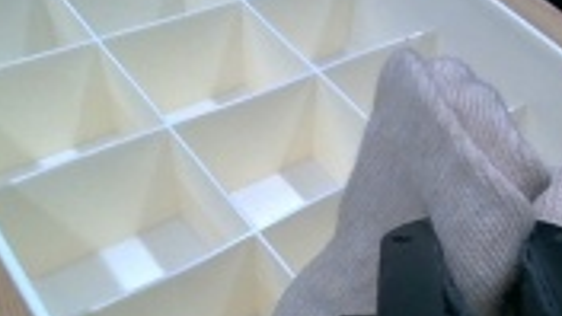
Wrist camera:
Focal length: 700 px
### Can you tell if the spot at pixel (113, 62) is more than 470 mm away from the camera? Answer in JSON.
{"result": false}

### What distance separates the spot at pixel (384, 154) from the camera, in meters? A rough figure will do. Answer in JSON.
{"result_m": 0.14}

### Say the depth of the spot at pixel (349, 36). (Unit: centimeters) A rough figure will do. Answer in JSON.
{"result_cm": 36}

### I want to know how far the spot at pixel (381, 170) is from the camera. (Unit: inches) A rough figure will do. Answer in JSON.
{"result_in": 5}

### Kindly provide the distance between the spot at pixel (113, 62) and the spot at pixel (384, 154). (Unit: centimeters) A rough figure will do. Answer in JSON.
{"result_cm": 17}

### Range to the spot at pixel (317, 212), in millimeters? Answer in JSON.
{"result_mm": 246}

